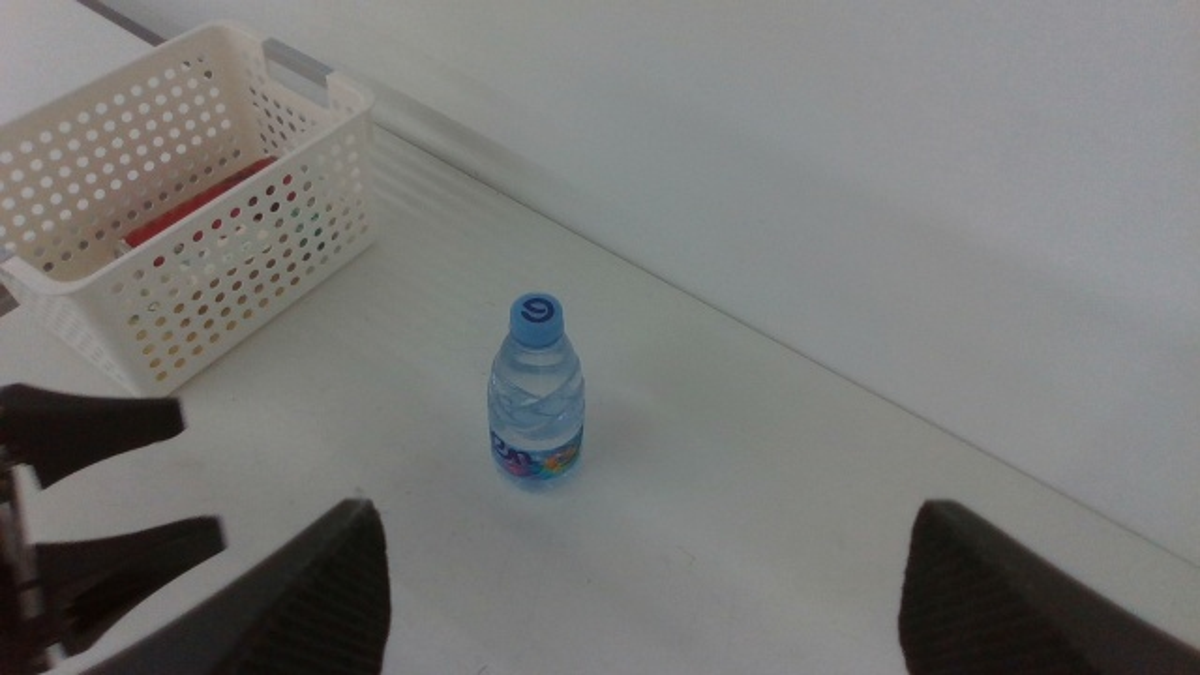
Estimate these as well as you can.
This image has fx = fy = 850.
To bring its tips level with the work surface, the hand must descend four hundred nineteen millimetres.
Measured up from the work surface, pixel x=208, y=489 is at zero millimetres.
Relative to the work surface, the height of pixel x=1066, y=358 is one hundred nineteen millimetres.
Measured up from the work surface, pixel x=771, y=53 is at two hundred forty-five millimetres.
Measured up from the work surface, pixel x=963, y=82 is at two hundred seventy-five millimetres.
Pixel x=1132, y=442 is seventy-six millimetres above the work surface.
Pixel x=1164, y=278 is two hundred six millimetres above the work surface.
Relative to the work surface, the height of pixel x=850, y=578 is zero millimetres.
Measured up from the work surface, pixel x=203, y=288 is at eighty-one millimetres.
